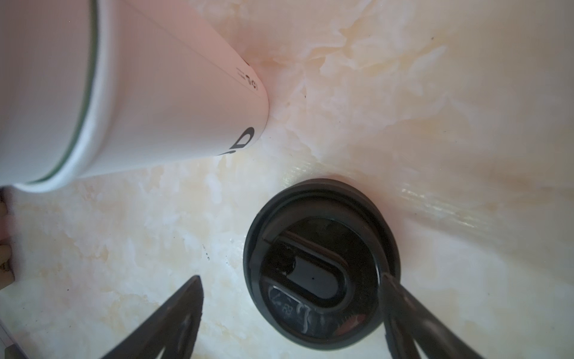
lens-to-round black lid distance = 10.4 cm
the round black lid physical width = 8.5 cm
